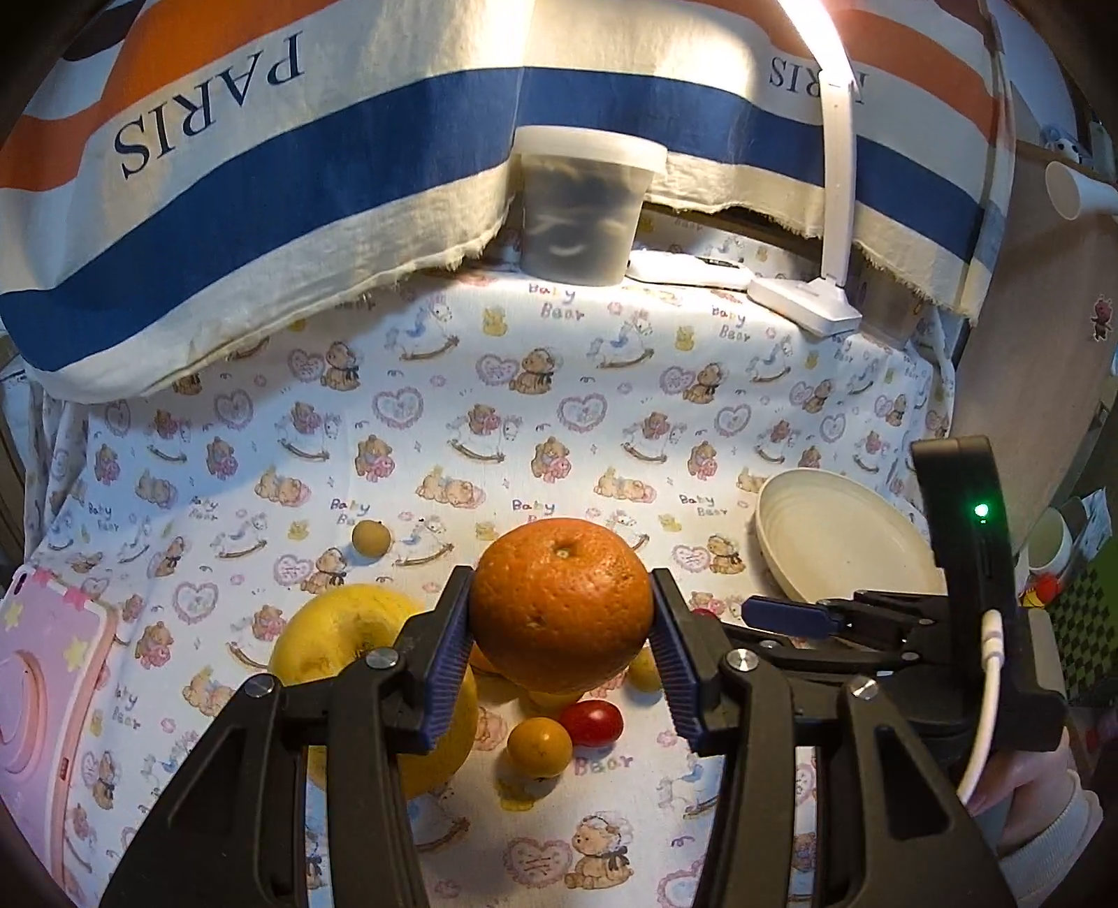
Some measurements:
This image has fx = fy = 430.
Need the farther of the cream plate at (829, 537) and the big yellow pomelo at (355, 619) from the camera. cream plate
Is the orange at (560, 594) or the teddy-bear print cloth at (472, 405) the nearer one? orange
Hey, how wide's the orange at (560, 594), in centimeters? 4.5
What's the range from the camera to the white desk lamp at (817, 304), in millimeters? 292
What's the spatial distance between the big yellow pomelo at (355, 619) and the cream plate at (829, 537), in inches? 13.3
